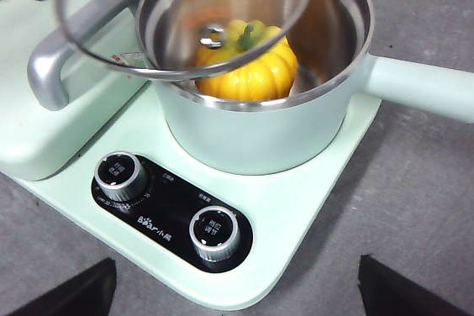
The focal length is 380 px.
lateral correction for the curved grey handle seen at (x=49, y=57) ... 0.132 m left
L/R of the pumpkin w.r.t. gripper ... right
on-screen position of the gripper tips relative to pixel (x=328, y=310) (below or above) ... above
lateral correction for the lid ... left
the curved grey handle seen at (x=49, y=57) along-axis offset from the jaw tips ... 0.176 m
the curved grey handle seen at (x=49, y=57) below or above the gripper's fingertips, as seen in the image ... above
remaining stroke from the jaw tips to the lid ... 0.225 m
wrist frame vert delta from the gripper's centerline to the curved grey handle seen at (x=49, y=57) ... 0.055 m up
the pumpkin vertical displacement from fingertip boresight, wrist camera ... 0.041 m up
